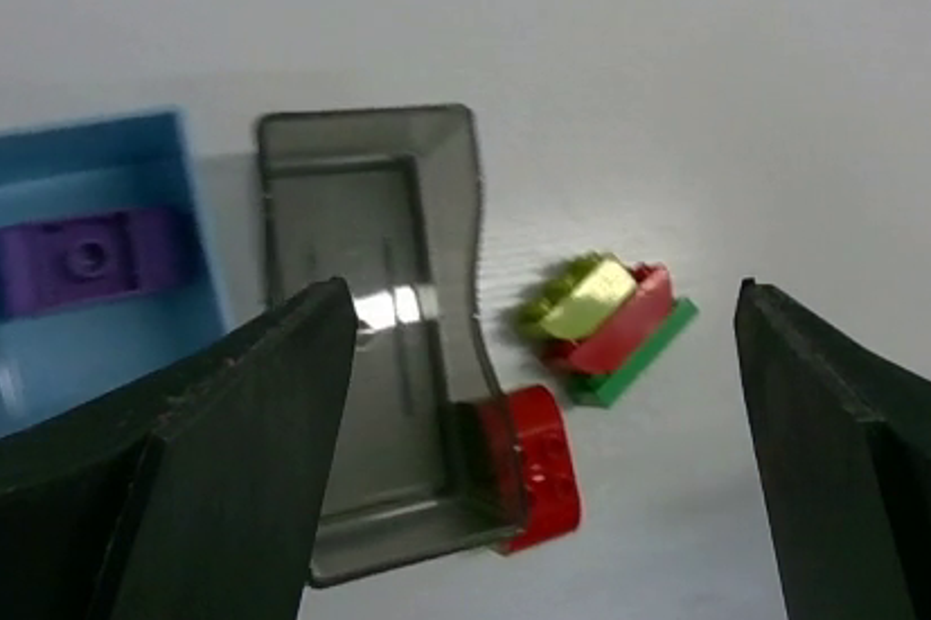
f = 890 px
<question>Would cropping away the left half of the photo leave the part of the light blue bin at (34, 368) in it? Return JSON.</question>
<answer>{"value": "no"}</answer>
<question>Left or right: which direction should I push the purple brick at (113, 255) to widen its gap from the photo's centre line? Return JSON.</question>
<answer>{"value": "left"}</answer>
